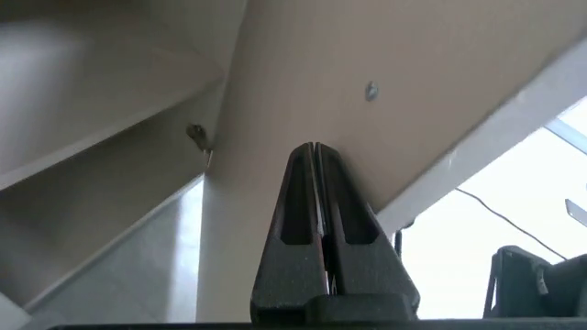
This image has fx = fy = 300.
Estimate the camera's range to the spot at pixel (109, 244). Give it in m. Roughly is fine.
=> Maybe 0.53 m.
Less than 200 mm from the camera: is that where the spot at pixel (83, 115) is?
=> no
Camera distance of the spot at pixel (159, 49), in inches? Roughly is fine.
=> About 18 in.
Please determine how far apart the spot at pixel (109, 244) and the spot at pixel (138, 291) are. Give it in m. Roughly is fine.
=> About 0.16 m.
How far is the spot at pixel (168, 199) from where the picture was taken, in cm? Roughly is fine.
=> 62 cm.
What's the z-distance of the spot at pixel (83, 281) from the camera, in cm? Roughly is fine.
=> Around 60 cm.
